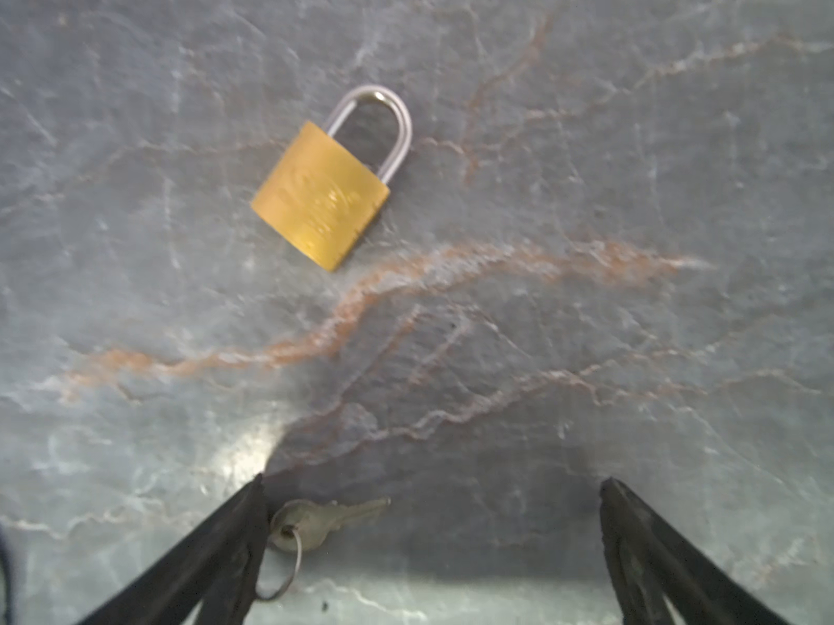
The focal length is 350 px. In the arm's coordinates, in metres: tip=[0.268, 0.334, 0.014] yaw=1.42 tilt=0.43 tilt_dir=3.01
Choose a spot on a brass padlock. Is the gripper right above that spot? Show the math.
Brass padlock: pixel (321, 196)
Spot straight below the gripper: (429, 492)
Offset right in the picture ≈ -0.025 m
Offset up in the picture ≈ 0.074 m
Picture right, in the arm's axes = (cos(yaw), sin(yaw)) = (cos(1.42), sin(1.42)) = (0.150, 0.989)
Picture up, in the arm's axes = (-sin(yaw), cos(yaw)) = (-0.989, 0.150)
Move = offset right × picture right + offset up × picture up = -0.025 × (0.150, 0.989) + 0.074 × (-0.989, 0.150) = (-0.077, -0.014) m
Goal = tip + move = (0.268, 0.334) + (-0.077, -0.014) = (0.191, 0.320) m
Distance to move = √((-0.077)² + (-0.014)²) = 0.078 m
Lined up (within 0.02 m)? 0.078 ≥ 0.02, so no
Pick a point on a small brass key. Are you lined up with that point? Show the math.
Small brass key: pixel (315, 519)
Spot straight below the gripper: (429, 492)
Offset right in the picture ≈ -0.032 m
Offset up in the picture ≈ -0.008 m
Picture right, in the arm's axes = (cos(yaw), sin(yaw)) = (cos(1.42), sin(1.42)) = (0.150, 0.989)
Picture up, in the arm's axes = (-sin(yaw), cos(yaw)) = (-0.989, 0.150)
Move = offset right × picture right + offset up × picture up = -0.032 × (0.150, 0.989) + (-0.008) × (-0.989, 0.150) = (0.003, -0.033) m
Goal = tip + move = (0.268, 0.334) + (0.003, -0.033) = (0.271, 0.301) m
Distance to move = √(0.003² + (-0.033)²) = 0.033 m
Lined up (within 0.02 m)? 0.033 ≥ 0.02, so no
